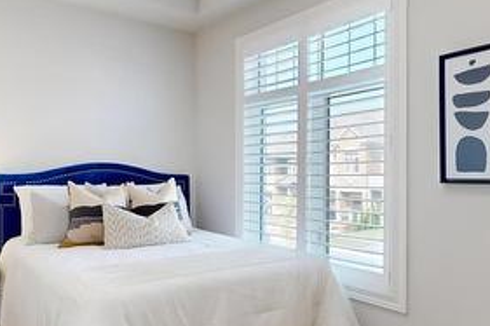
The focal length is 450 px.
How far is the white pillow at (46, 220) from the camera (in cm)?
300.6
